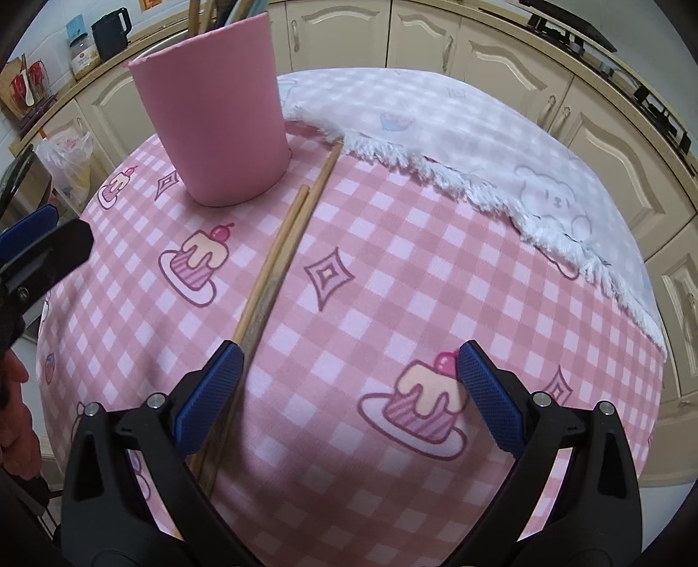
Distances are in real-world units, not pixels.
Prompt: Give me the direct distance from the point at (135,238) to the point at (267,216). No need to be exact.
Response: About 11 cm.

Prompt: Estimate, in the real 3D scene, the distance from the point at (408,242) to the point at (442,153). No need to be exact.
Response: About 9 cm.

Prompt: What's the range from the camera to the point at (408,242)? No need to be exact.
Response: About 15 cm.

Prompt: Measure the straight-line distance from the point at (241,307) to the point at (333,165). No need to be exact.
Response: About 11 cm.

Prompt: Give the depth of the point at (135,238) relative to the camera. No need to be exact.
Response: About 15 cm.

